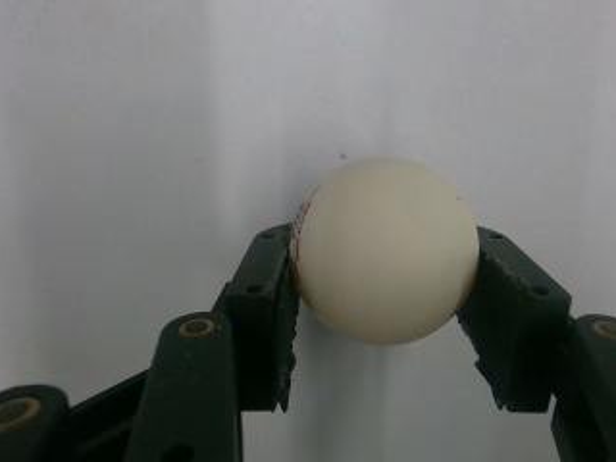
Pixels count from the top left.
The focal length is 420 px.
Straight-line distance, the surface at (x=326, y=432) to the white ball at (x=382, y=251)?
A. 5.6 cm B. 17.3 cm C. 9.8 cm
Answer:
C. 9.8 cm
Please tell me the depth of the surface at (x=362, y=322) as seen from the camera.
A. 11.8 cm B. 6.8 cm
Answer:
B. 6.8 cm
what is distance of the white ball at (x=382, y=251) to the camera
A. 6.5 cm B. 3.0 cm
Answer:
A. 6.5 cm
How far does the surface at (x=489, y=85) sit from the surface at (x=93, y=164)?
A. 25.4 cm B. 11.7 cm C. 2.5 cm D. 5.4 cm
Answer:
B. 11.7 cm
